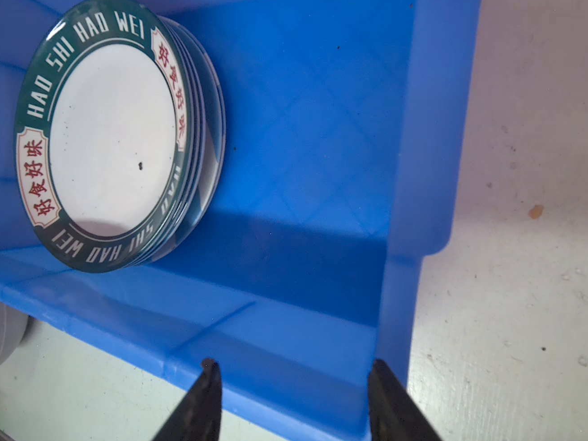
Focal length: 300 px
Let me check the distance from the spot at column 324, row 377 to the spot at column 512, row 56. Report lengths in mm. A rough figure will do. Leave out the unit. 193
Which one is farther, camera-wise: the spot at column 476, row 434 or the spot at column 74, row 163? spot at column 74, row 163
Do you think the spot at column 183, row 223 or the spot at column 512, row 56 is closer to the camera? spot at column 512, row 56
How far is the spot at column 128, row 187 from the spot at column 183, row 223 in mm? A rough figure will do. Leave out the unit. 58
How far does the spot at column 324, row 377 lie from the point of view of this shot in mm? A rough figure will do. Leave out the unit. 144
how far away is the spot at column 128, row 187 from the camera in this shot
Report lengths in mm. A rough figure will do. Leave out the unit. 243
If you stretched a string from the spot at column 74, row 163 straight to the spot at column 278, row 265, how long would it be in mm? A rough figure will do. Leave out the unit. 205
Along the viewing direction, how far away is the spot at column 278, row 265 in mm? A rough figure will do. Leave out the unit. 226
